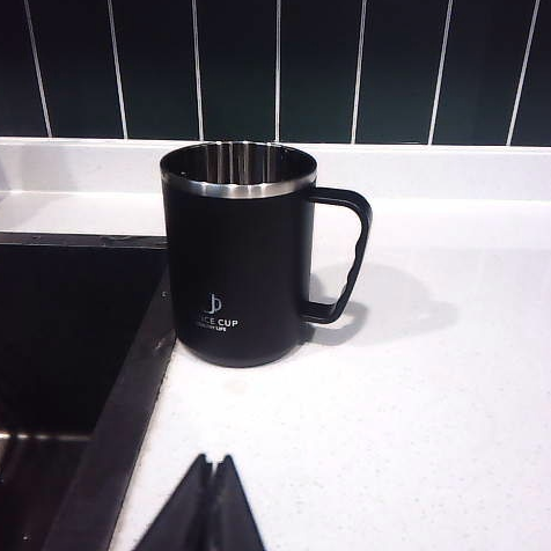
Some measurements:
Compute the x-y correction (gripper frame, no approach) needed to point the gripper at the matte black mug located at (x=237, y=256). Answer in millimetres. 10 to the left, then 49 down
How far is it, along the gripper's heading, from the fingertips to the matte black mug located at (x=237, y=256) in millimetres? 165
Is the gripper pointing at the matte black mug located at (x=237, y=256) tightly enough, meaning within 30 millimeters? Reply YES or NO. NO
